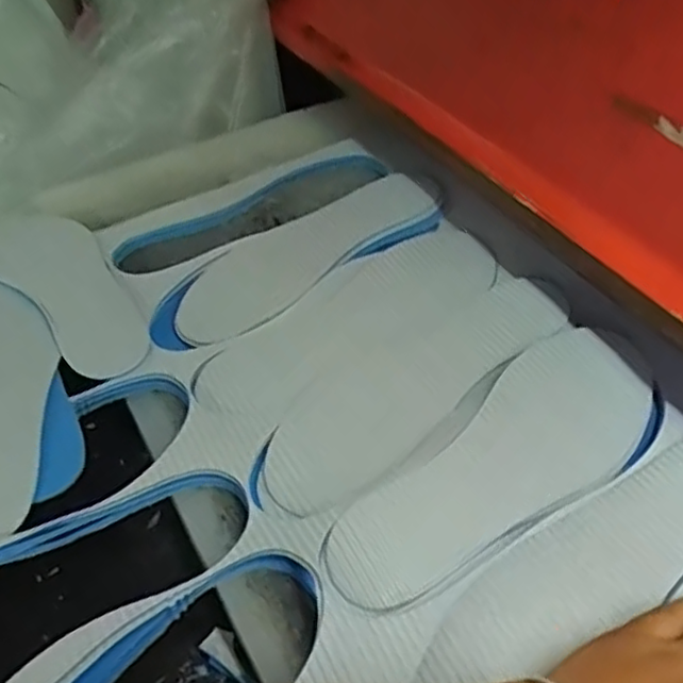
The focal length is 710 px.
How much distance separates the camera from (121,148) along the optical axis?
2.232 feet

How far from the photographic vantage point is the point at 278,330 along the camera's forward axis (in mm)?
525

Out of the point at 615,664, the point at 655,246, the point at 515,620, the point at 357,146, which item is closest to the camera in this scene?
the point at 615,664

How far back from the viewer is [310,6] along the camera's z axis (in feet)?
2.328

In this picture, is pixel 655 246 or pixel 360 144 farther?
pixel 360 144

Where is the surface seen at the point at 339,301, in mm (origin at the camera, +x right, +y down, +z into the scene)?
(-1, -31, 546)

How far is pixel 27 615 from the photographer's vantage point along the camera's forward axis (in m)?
0.441

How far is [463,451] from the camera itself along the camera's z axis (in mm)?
441

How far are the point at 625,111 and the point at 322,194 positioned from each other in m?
0.305

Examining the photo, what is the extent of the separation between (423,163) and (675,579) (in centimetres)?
44.4

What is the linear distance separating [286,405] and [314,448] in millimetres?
35

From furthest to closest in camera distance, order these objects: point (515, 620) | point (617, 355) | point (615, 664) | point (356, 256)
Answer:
1. point (356, 256)
2. point (617, 355)
3. point (515, 620)
4. point (615, 664)

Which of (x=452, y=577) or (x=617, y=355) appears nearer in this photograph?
(x=452, y=577)

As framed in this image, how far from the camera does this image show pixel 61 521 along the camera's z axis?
41.2cm

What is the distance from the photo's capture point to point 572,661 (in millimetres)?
341

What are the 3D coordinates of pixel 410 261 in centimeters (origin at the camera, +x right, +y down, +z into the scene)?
(5.5, -6.5, 57.2)

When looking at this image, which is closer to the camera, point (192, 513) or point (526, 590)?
point (526, 590)

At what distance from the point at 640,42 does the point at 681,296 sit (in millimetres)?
149

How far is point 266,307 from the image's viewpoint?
528 mm

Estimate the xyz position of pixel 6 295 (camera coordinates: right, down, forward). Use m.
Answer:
(-0.252, -0.035, 0.536)

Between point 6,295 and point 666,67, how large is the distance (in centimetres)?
47.0

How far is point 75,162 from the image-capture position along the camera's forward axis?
2.552ft

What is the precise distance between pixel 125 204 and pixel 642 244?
1.536 feet
